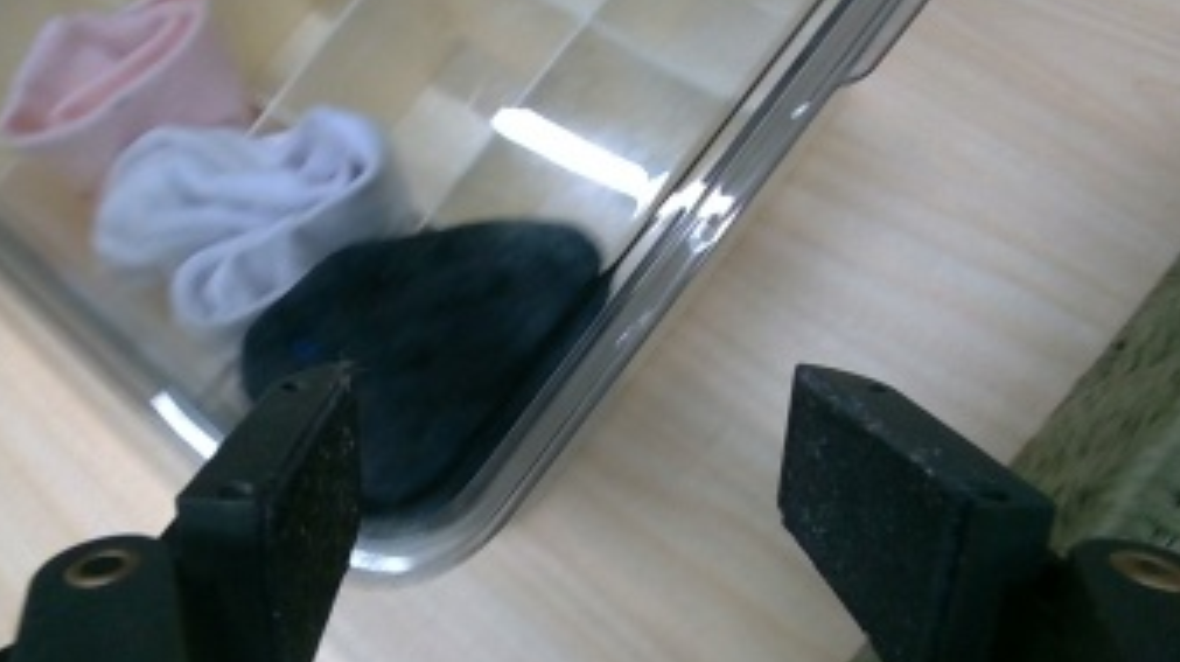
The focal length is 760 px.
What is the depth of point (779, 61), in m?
0.142
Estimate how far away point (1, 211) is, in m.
0.177
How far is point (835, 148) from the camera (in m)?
0.219
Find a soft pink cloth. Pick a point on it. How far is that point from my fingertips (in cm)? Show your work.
Where the fingertips would meet: pixel (566, 415), depth ≈ 11.2 cm
Soft pink cloth: pixel (127, 71), depth ≈ 18.4 cm
Ahead = object depth - fingertip depth = 18.4 - 11.2 = 7.2 cm
Right of the fingertips ≈ -10.1 cm
Down from the fingertips ≈ -7.9 cm
Straight-line distance = sqrt(ahead^2 + right^2 + down^2) = sqrt(7.2^2 + (-10.1)^2 + (-7.9)^2) = 14.7 cm
